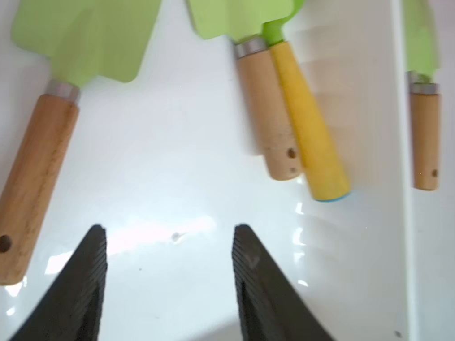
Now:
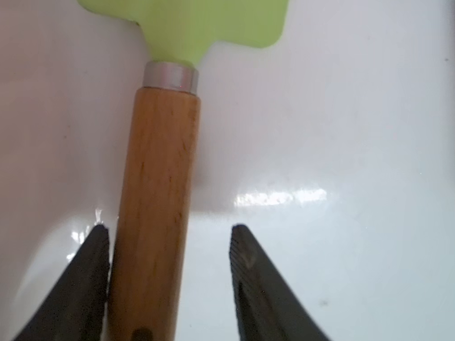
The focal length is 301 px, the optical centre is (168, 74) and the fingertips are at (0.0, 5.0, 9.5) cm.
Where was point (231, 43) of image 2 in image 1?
[107, 77]
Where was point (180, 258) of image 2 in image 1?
[46, 198]
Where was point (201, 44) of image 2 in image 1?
[86, 74]
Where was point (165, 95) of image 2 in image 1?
[55, 99]
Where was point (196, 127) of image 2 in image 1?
[71, 123]
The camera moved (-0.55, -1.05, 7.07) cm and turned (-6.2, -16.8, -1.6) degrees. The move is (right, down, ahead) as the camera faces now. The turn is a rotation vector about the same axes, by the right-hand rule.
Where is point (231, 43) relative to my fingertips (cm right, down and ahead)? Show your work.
Match in image 1: (107, 77)
Lens distortion: small
Corrected for the turn = (107, 77) rotated by (6.2, 16.8, 1.6) degrees = (197, 44)
Parallax in x = 197 - 231 = -34 px
Pixels from centre = 197 - 168 = 29 px
Depth = (focal length * move right - pixels from centre * move ahead) / parallax = (301 * (-0.55) - 29 * 7.07) / (-34) = (-165.55 - 205.03) / (-34) = -370.58 / (-34) = 10.9 cm
Right of the camera = (x - centre x) * depth / focal length = (231 - 168) * 10.9 / 301 = 2.3 cm
Down from the camera = (y - centre y) * depth / focal length = (43 - 74) * 10.9 / 301 = -1.1 cm
From the fingertips = (right, down, depth) - fingertips = (2.3, -1.1, 10.9) - (0.0, 5.0, 9.5) = (2.3, -6.1, 1.4) cm
Would closing now pinch that exact spot? no
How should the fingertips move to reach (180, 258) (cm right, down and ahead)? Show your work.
Match in image 1: (46, 198)
Lens distortion: small
Corrected for the turn = (46, 198) rotated by (6.2, 16.8, 1.6) degrees = (140, 152)
Parallax in y = 152 - 258 = -106 px
Pixels from centre = 152 - 74 = 78 px
Depth = (focal length * move down - pixels from centre * move ahead) / parallax = (301 * (-1.05) - 78 * 7.07) / (-106) = (-316.05 - 551.46) / (-106) = -867.51 / (-106) = 8.2 cm
Right of the camera ~ 0.3 cm
Down from the camera ~ 4.7 cm
From the fingertips = (right, down, depth) - fingertips = (0.3, 4.7, 8.2) - (0.0, 5.0, 9.5) = (0.3, -0.3, -1.3) cm
Would closing now pinch that exact spot? yes
